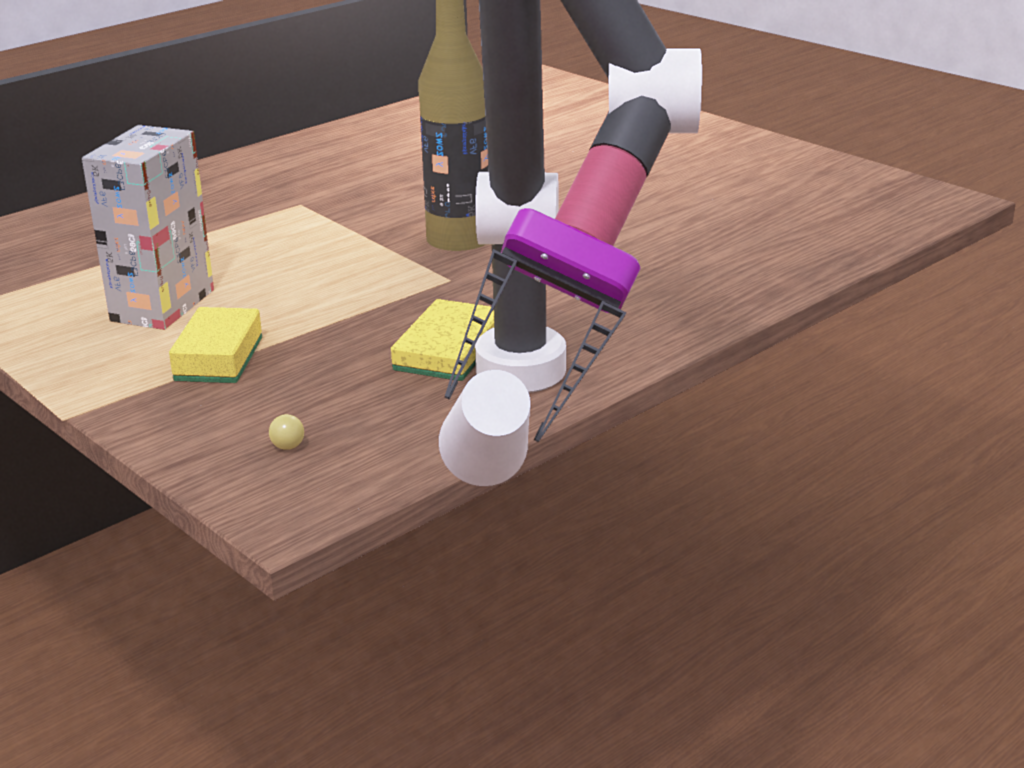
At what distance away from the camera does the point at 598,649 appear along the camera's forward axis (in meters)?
1.986

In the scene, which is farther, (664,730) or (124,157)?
(664,730)

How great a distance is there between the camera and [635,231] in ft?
5.584

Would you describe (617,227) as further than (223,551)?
No

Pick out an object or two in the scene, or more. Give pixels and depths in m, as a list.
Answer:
- box [149,225]: 1.443 m
- cup [487,429]: 1.005 m

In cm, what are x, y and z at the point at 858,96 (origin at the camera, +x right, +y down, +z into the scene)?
(95.4, -79.2, 404.6)

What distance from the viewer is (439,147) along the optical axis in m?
1.608

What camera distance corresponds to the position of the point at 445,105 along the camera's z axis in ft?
5.190

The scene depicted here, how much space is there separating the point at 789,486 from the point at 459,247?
89.3 cm

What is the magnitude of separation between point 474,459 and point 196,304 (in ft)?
1.969

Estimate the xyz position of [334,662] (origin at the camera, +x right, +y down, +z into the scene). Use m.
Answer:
(-0.238, 0.374, 1.973)

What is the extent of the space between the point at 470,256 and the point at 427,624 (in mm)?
622

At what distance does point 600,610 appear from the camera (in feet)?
6.761

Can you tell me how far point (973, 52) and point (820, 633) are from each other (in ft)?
8.653

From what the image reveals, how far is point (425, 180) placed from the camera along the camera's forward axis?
164.6cm

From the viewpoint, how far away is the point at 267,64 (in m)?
2.173

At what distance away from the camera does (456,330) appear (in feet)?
4.693

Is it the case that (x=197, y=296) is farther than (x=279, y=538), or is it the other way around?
(x=197, y=296)
